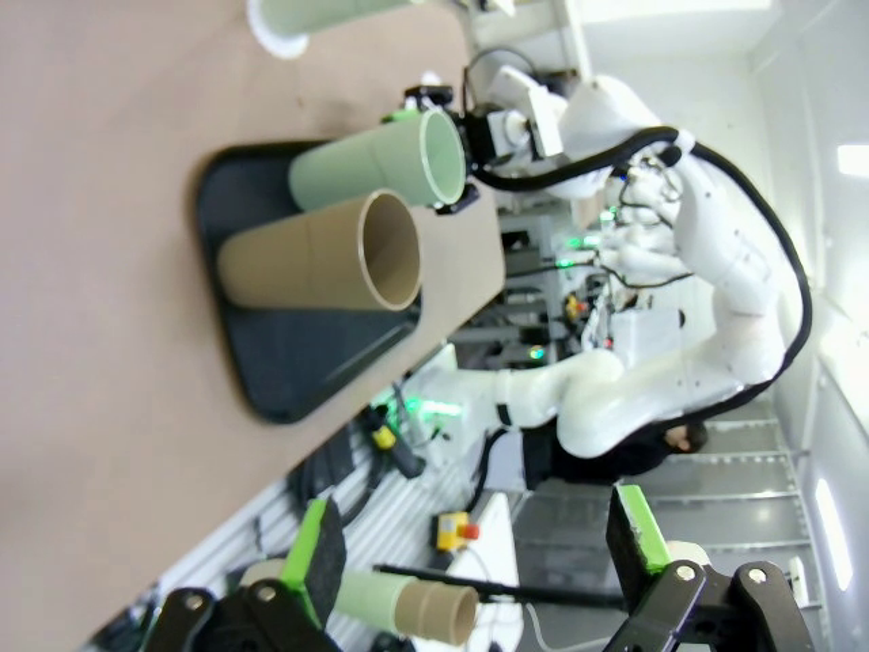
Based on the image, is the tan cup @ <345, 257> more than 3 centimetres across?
Yes.
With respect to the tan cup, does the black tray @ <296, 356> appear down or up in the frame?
Down.
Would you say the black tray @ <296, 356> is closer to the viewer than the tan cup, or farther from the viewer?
Farther.
